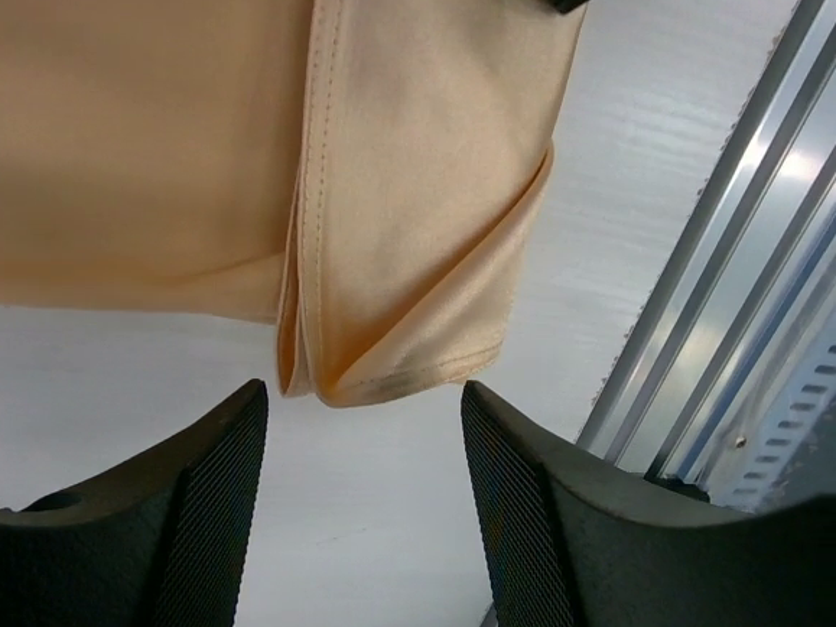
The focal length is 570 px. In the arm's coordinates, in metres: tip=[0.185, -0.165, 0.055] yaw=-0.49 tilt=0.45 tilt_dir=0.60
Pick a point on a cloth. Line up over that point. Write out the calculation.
Cloth: at (308, 155)
Spot straight below the gripper: (342, 343)
Gap right in the picture ≈ -0.008 m
Gap up in the picture ≈ 0.055 m
Picture right, in the arm's axes = (cos(yaw), sin(yaw)) = (cos(-0.49), sin(-0.49)) = (0.882, -0.471)
Picture up, in the arm's axes = (-sin(yaw), cos(yaw)) = (0.471, 0.882)
Move = gap right × picture right + gap up × picture up = -0.008 × (0.882, -0.471) + 0.055 × (0.471, 0.882) = (0.019, 0.052) m
Target = tip + move = (0.185, -0.165) + (0.019, 0.052) = (0.204, -0.113) m
Length of the move = √(0.019² + 0.052²) = 0.055 m
Lined up already (within 0.02 m)? 0.055 ≥ 0.02, so no
